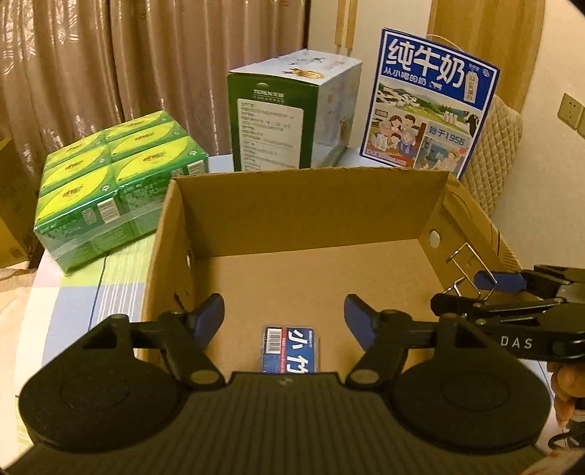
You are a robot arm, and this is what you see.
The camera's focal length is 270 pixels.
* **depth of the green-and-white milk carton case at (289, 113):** 309 millimetres
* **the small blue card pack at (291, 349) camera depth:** 240 millimetres
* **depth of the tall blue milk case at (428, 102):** 410 millimetres
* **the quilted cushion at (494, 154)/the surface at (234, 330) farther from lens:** The quilted cushion at (494, 154)
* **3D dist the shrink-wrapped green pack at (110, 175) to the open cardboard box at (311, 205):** 269 millimetres
